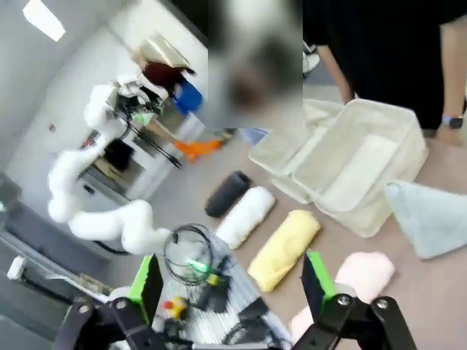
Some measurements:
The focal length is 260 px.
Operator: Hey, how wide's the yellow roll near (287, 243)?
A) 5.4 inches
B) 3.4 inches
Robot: B
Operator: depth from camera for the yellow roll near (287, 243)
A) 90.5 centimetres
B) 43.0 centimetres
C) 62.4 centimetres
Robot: C
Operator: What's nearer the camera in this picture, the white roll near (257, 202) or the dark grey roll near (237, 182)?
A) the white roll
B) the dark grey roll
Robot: A
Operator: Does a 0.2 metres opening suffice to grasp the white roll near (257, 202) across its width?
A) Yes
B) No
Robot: A
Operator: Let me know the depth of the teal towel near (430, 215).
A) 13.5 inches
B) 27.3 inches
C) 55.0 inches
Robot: A
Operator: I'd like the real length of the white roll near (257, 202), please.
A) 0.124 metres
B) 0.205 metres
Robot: B
